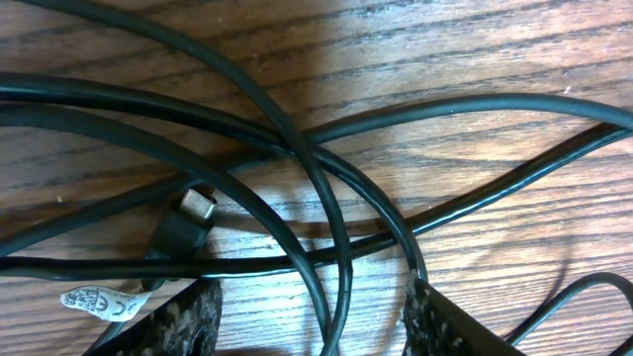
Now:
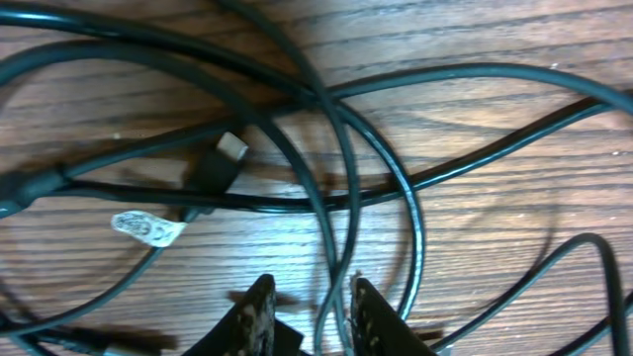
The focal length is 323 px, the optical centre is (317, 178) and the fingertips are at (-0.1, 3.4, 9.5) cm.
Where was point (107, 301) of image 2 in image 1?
out of view
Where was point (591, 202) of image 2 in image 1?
[610, 230]
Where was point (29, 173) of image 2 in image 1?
out of view
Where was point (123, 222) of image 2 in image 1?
[73, 298]
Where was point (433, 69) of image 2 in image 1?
[429, 104]
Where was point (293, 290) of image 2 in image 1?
[283, 344]
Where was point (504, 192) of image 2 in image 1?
[514, 227]
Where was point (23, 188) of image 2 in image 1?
out of view
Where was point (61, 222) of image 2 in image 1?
[6, 296]
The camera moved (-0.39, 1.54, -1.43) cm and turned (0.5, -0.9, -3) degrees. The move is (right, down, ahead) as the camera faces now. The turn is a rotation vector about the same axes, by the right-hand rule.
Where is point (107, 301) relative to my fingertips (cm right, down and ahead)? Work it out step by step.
Match in image 1: out of view, so can't triangulate
Depth by eye ≈ 11.3 cm
Right of the camera ≈ -7.5 cm
Down from the camera ≈ 4.3 cm
Offset = (right, down, depth) - fingertips = (-7.5, 4.3, 11.3) - (-0.1, 3.4, 9.5) = (-7.4, 0.9, 1.8) cm
Would closing now pinch that exact spot? no
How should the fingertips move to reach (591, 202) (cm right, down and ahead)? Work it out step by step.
Match in image 1: (610, 230)
Lens distortion: small
With the camera's turn undone = (610, 230) rotated by (-0.5, 0.9, 3) degrees = (617, 249)
Parallax in y = 249 - 202 = 47 px
Pixels from centre = 249 - 178 = 71 px
Depth = (focal length * move down - pixels from centre * move ahead) / parallax = (323 * 1.54 - 71 * (-1.43)) / 47 = (497.42 - (-101.53)) / 47 = 598.95 / 47 = 12.7 cm
Right of the camera ≈ 11.0 cm
Down from the camera ≈ 0.9 cm
Offset = (right, down, depth) - fingertips = (11.0, 0.9, 12.7) - (-0.1, 3.4, 9.5) = (11.1, -2.5, 3.2) cm
Would closing now pinch that exact spot? no
